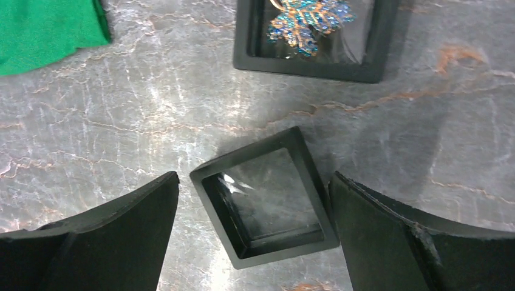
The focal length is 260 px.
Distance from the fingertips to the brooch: 0.089m.
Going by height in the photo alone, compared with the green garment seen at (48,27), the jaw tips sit lower.
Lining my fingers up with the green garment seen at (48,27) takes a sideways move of 0.145m to the left.
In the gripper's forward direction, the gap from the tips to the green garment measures 0.100m.
